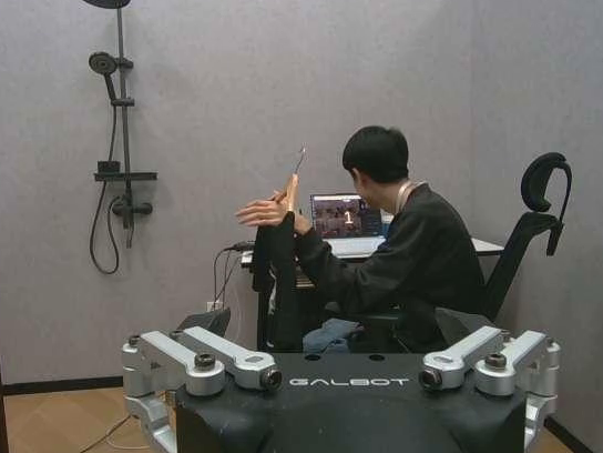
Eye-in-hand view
the camera and the point at (404, 36) less than 10 feet apart? Answer in JSON. Answer: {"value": true}
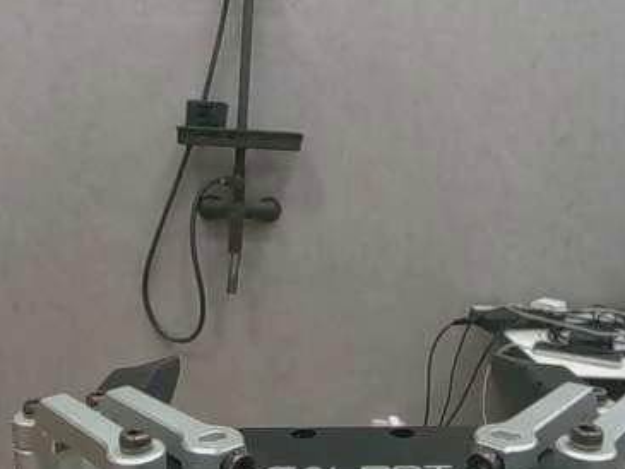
the camera and the point at (115, 55) less than 2 feet apart? Answer in JSON. Answer: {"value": false}
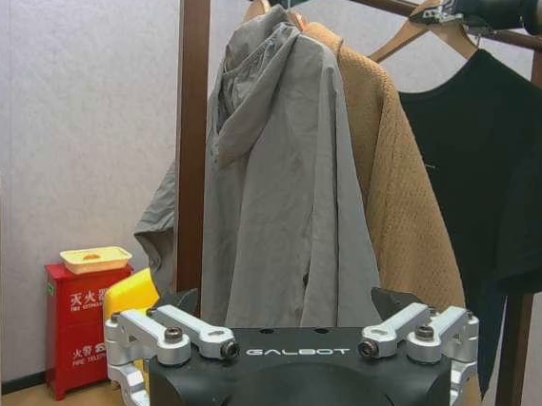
the camera and the point at (138, 15) less than 4 feet apart? Answer in JSON. Answer: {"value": false}
